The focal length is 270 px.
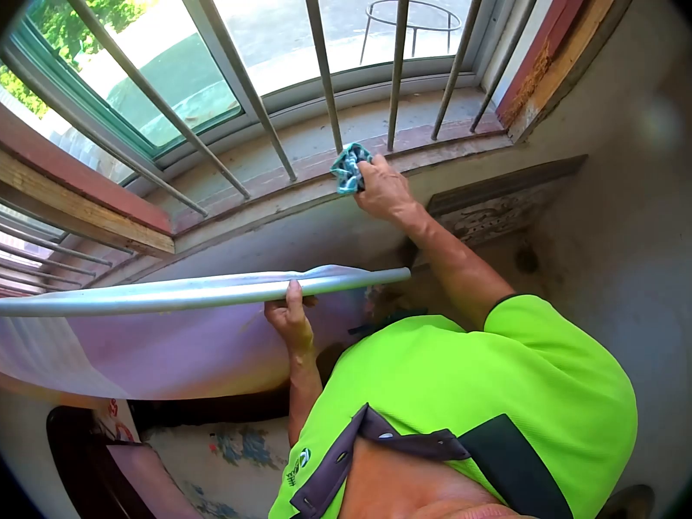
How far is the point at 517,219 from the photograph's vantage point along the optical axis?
117.9 cm

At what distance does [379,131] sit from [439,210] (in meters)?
0.392

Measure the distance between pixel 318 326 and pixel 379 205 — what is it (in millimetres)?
748

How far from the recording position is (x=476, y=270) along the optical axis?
0.367m

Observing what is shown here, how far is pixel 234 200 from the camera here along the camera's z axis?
20.43 inches

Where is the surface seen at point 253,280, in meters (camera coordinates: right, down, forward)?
(-0.145, 0.033, 0.401)

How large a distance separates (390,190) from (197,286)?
13.41 inches

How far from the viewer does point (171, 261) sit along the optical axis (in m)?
0.543

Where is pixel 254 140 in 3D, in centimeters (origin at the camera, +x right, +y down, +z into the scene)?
(-22.4, -28.7, 57.7)

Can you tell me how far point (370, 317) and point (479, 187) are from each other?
0.539 meters

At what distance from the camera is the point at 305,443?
240 mm

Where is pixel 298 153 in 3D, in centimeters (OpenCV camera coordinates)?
(-11.1, -24.2, 57.1)

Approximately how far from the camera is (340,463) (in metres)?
0.171

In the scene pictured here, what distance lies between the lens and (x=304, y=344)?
1.358ft

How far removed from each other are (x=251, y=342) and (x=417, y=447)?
54.8 cm

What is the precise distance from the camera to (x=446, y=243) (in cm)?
38.6

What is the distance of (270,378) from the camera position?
93.1cm
